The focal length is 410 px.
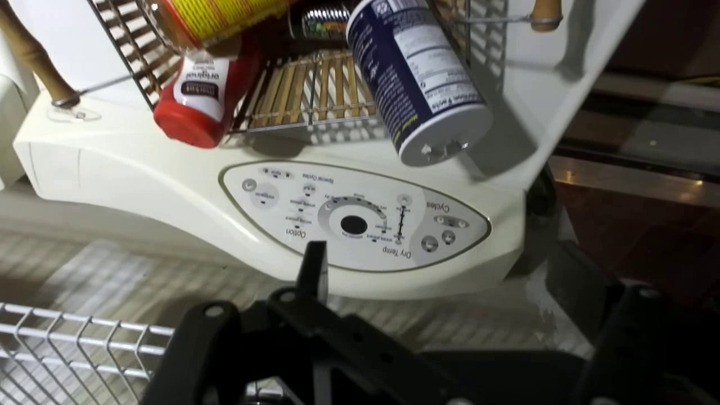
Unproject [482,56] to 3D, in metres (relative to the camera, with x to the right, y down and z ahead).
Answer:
(0.138, -0.171, 0.472)

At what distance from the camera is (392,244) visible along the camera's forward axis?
52.8cm

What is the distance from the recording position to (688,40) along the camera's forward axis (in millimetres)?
1389

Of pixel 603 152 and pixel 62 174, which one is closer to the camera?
pixel 62 174

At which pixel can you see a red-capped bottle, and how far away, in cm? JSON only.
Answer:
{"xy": [204, 93], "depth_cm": 39.0}

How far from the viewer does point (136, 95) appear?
0.546 m

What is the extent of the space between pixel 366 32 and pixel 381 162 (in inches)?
9.00

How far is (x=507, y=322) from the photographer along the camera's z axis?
32.21 inches

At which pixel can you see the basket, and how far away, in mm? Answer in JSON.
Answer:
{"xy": [314, 90], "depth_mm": 438}

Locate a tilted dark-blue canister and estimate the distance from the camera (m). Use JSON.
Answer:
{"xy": [418, 75], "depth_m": 0.325}

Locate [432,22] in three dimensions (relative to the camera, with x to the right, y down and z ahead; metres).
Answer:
(0.058, -0.153, 0.346)

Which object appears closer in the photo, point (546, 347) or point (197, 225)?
point (197, 225)

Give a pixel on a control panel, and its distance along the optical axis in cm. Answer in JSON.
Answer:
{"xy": [354, 216], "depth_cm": 53.6}

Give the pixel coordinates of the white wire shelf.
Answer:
[85,340]

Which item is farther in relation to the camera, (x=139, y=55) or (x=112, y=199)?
(x=112, y=199)

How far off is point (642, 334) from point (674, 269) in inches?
93.12

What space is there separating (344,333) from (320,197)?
1.484 ft

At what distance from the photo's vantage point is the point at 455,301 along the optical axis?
827 millimetres

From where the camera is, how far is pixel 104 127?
1.779 feet

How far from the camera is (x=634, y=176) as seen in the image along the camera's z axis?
1.639 metres

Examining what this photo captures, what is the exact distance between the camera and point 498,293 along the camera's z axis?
0.857 meters

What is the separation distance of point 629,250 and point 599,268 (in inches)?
83.91
